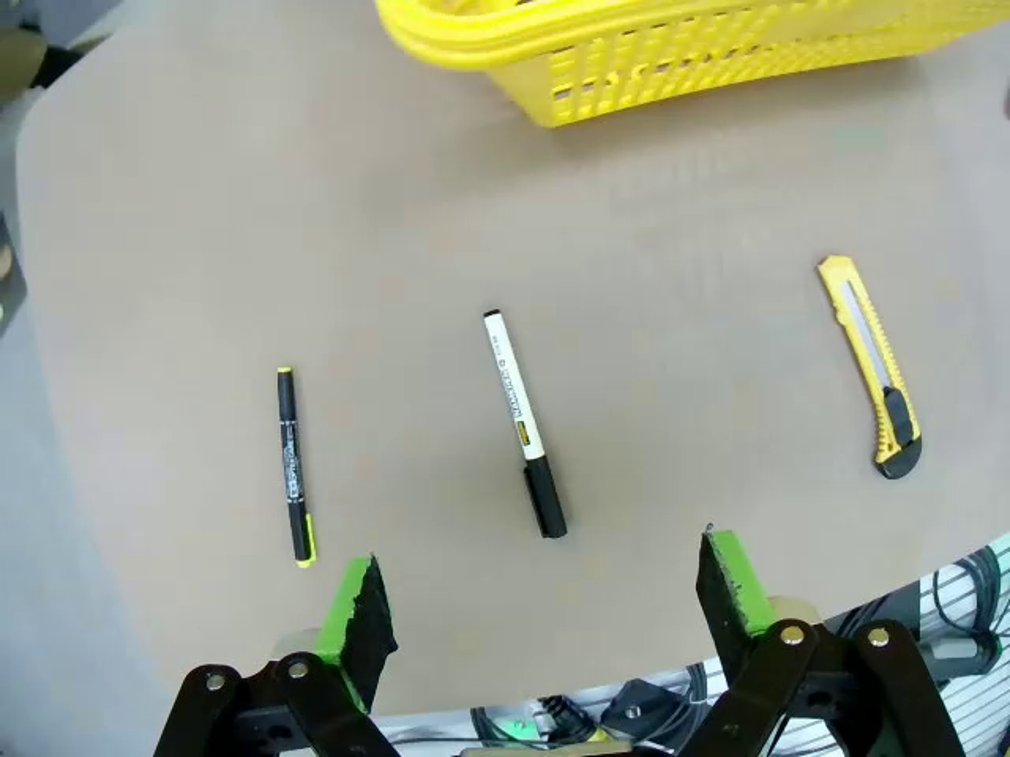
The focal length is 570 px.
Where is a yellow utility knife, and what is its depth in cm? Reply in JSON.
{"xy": [900, 437], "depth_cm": 29.0}
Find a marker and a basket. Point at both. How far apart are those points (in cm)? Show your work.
Marker: pixel (538, 469), depth ≈ 32.7 cm
Basket: pixel (573, 59), depth ≈ 18.5 cm
Gap in the image plane ≈ 16.8 cm
Depth gap = 32.7 - 18.5 = 14.2 cm
Distance = √(gap in the image plane² + depth gap²) = √(16.8² + 14.2²) = 22.0 cm
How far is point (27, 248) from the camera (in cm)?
37.6
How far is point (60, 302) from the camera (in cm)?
37.3
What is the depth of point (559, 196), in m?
0.315
